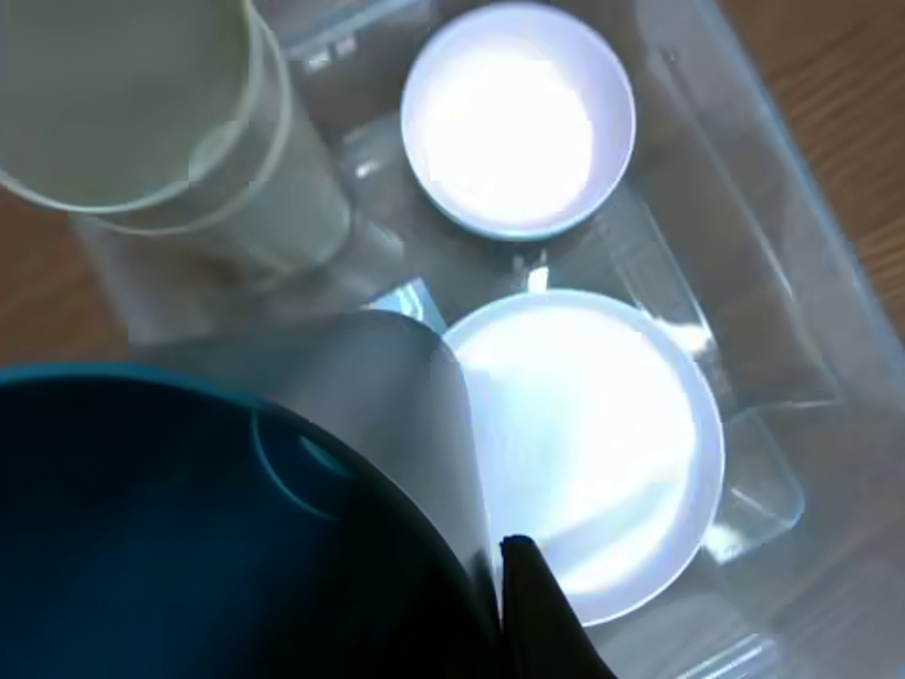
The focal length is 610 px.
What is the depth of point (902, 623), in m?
0.373
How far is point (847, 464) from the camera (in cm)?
39.0
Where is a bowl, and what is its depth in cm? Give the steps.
Position in the image: (519, 115)
Opposite edges: (400, 122), (636, 122)
Size in the image = 636 − 400 = 236 px
True size ≈ 12.4 cm
Depth = focal length × true size / size in the image = 610 × 12.4 / 236 = 32.1 cm
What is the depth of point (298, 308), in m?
0.381
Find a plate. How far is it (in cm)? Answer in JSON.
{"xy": [604, 453], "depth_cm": 36.8}
